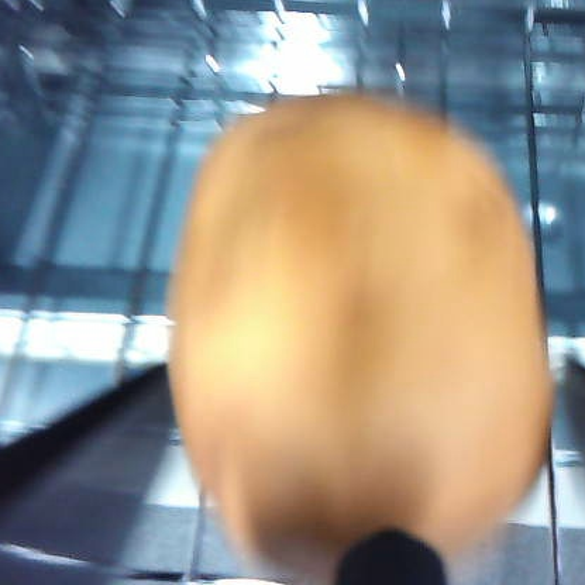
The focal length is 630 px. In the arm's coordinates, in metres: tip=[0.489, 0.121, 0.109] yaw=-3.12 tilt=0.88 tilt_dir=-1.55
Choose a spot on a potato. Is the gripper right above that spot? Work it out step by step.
Potato: at (361, 333)
Going straight down, the gripper lands at: (382, 367)
Gap right in the image ≈ -0.003 m
Gap up in the image ≈ -0.012 m (as if seen from straight overhead; perspective puts the point's pixel above the landing spot)
Image right, in the arm's axes = (cos(yaw), sin(yaw)) = (cos(-3.12), sin(-3.12)) = (-1.000, -0.022)
Image up, in the arm's axes = (-sin(yaw), cos(yaw)) = (0.022, -1.000)
Move = gap right × image right + gap up × image up = -0.003 × (-1.000, -0.022) + (-0.012) × (0.022, -1.000) = (0.003, 0.012) m
New position = tip + move = (0.489, 0.121) + (0.003, 0.012) = (0.492, 0.133) m
Length of the move = √(0.003² + 0.012²) = 0.012 m
Lined up (within 0.02 m)? 0.012 < 0.02, so yes
